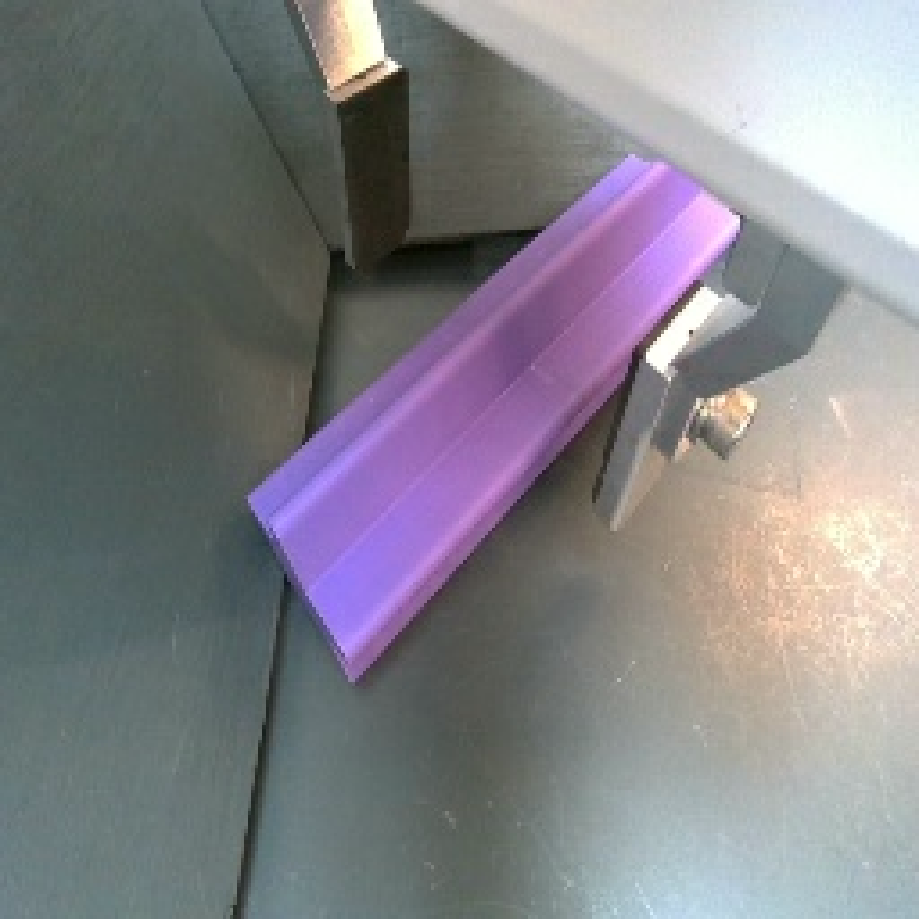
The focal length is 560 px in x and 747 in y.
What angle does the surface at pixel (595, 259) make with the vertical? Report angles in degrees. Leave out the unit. 22
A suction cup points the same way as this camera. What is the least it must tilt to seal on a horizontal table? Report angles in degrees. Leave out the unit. 38
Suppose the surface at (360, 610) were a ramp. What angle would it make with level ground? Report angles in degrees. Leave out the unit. 1
